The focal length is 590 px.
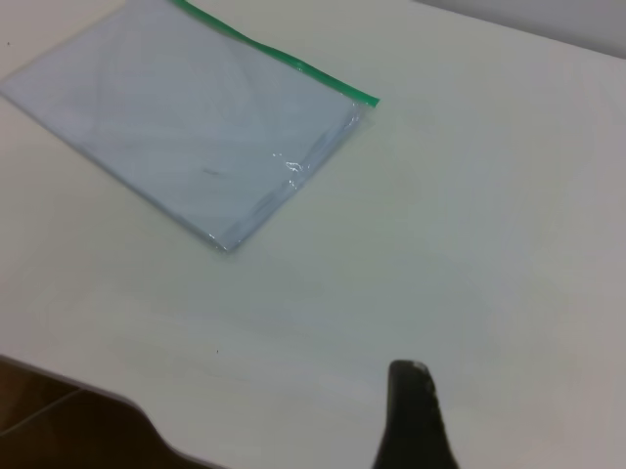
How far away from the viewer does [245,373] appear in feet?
1.54

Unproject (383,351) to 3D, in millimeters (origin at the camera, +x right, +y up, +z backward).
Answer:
(62, -92, -487)

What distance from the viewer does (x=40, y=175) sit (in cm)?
56.0

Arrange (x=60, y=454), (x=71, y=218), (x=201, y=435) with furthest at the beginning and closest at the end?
(x=60, y=454) → (x=71, y=218) → (x=201, y=435)

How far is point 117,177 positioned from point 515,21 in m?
0.50

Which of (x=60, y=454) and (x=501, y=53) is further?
(x=60, y=454)

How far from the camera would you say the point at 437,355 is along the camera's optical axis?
488mm

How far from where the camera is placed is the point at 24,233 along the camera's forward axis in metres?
0.53

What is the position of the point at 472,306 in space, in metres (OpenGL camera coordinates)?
(0.142, -0.057, -0.512)

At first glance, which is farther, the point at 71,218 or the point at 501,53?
the point at 501,53

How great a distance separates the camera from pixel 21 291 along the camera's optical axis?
497mm

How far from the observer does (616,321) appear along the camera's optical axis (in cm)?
51.3

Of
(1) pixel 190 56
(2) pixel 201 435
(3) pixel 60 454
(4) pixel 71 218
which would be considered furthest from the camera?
(3) pixel 60 454

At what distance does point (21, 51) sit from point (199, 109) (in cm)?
21.1

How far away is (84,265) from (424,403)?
1.511 ft

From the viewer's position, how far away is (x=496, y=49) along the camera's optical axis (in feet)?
2.26

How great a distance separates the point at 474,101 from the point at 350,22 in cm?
17.8

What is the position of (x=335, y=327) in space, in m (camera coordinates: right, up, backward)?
(0.023, -0.074, -0.495)

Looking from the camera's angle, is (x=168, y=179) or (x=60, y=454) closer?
(x=168, y=179)

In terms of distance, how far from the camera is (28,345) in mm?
473

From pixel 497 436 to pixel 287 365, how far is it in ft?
0.55

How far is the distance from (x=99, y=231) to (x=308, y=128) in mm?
228

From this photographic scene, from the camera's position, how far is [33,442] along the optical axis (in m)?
1.19
